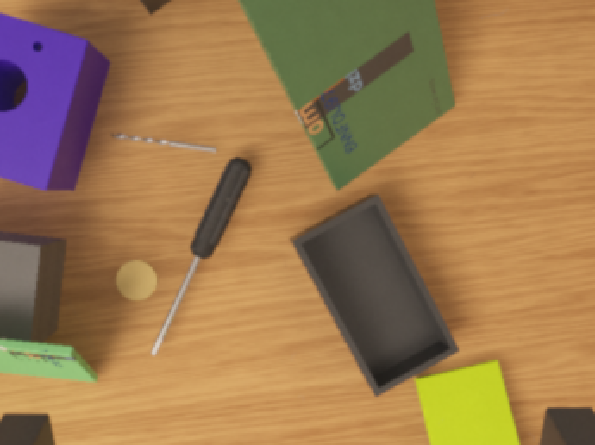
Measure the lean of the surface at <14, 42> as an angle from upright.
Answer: around 90°
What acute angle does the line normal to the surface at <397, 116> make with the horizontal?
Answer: around 41°
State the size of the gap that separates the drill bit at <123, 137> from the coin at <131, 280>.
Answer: around 6.5 centimeters
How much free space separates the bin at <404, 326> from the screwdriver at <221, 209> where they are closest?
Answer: around 3.4 centimeters
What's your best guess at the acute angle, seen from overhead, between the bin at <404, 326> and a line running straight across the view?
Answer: around 62°
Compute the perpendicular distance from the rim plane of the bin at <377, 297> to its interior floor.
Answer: around 2.1 centimeters
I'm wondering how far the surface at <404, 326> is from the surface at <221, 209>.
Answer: around 12.5 centimeters
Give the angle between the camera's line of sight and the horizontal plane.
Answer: around 85°
